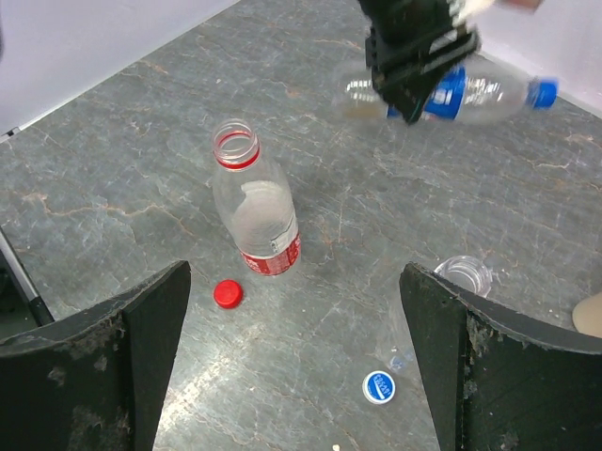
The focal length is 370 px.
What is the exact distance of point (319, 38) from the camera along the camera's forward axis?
2.056ft

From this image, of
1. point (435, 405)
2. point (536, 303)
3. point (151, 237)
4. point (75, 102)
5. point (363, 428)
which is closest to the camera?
point (435, 405)

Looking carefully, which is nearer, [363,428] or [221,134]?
[221,134]

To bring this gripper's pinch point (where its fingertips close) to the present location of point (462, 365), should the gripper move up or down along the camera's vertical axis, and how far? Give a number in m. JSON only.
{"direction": "down", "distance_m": 0.019}

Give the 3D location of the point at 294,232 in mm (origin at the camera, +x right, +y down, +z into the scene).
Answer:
(-4, 5, 345)

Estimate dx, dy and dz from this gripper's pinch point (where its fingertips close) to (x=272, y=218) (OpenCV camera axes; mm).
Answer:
(-20, -24, 150)

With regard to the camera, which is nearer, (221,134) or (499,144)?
(221,134)

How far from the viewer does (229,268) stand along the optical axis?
1.443ft

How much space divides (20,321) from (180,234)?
20.1cm

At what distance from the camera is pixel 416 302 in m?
0.130

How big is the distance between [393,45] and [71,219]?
0.449 meters

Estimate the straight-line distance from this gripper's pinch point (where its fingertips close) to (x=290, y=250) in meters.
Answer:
0.211

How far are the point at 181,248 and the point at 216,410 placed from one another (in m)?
0.192

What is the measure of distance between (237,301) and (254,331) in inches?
1.52

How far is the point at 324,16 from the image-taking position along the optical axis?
65.3 cm

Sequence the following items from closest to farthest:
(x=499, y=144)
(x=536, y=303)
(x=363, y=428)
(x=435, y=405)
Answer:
(x=435, y=405)
(x=363, y=428)
(x=536, y=303)
(x=499, y=144)

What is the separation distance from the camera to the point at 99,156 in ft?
1.764

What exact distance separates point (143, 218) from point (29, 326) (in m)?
0.174

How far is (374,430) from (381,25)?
0.378m

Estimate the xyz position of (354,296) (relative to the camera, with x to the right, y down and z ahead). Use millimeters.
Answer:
(61, 78, 414)

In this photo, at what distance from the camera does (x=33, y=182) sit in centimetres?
52.3

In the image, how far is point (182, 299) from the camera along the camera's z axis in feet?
0.458

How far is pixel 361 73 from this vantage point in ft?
1.474

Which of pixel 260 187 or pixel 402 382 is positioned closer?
pixel 260 187

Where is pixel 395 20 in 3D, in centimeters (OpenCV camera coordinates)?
(8.3, -17.9, 31.7)

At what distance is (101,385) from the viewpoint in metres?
0.082

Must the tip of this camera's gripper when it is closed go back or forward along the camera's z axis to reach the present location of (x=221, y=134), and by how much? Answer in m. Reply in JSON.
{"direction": "forward", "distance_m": 0.104}
